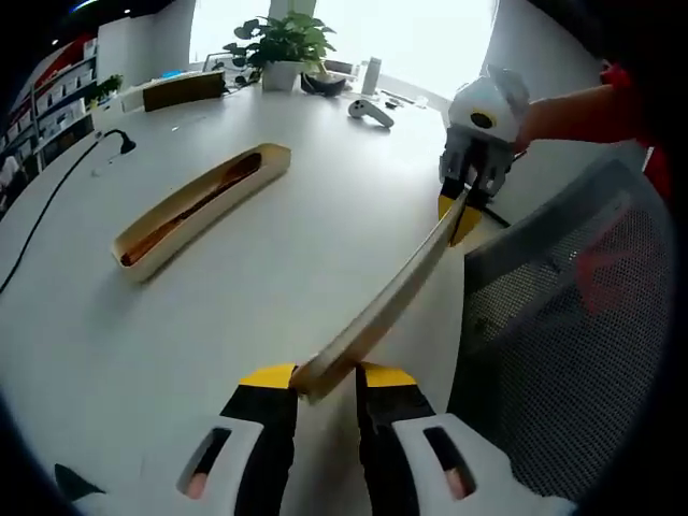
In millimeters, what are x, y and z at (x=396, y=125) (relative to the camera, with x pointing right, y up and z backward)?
(181, 407, -580)

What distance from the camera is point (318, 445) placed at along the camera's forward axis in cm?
10.5

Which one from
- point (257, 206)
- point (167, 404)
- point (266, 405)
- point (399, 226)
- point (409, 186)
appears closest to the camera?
point (266, 405)

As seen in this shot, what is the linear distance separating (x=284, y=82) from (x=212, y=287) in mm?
877

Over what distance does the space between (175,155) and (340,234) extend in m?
0.303

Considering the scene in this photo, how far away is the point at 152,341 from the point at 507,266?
1.139ft

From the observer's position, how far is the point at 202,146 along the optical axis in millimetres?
296

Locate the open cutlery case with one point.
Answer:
[198, 205]

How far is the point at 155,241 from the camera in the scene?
158mm

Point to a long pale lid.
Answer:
[387, 301]

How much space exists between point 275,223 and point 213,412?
172 millimetres

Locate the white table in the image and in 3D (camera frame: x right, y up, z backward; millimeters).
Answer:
[270, 257], at (-55, 3, -187)

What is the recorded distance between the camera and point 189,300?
0.146 m

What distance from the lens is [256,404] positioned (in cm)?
6.8

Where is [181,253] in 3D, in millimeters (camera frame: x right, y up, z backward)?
(-137, 7, -168)

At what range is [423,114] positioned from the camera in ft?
3.061

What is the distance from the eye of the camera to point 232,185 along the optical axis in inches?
8.44

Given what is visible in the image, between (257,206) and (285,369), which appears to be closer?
(285,369)

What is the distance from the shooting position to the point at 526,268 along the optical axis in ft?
0.601

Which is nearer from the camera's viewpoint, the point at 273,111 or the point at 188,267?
the point at 188,267
